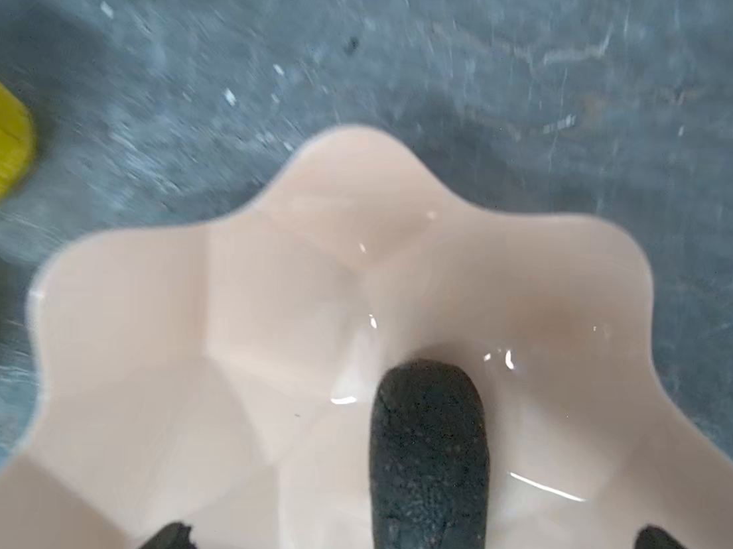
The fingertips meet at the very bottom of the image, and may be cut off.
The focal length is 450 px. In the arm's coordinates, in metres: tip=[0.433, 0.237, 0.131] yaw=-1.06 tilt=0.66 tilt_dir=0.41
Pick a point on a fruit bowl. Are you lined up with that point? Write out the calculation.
Fruit bowl: pixel (219, 339)
Going straight down, the gripper lands at: (406, 481)
Offset right in the image ≈ -0.070 m
Offset up in the image ≈ 0.046 m
Image right, in the arm's axes = (cos(yaw), sin(yaw)) = (cos(-1.06), sin(-1.06)) = (0.489, -0.872)
Image up, in the arm's axes = (-sin(yaw), cos(yaw)) = (0.872, 0.489)
Move = offset right · image right + offset up · image up = -0.070 · (0.489, -0.872) + 0.046 · (0.872, 0.489) = (0.006, 0.084) m
Goal = tip + move = (0.433, 0.237) + (0.006, 0.084) = (0.439, 0.321) m
Distance to move = √(0.006² + 0.084²) = 0.084 m
Lined up (within 0.02 m)? 0.084 ≥ 0.02, so no
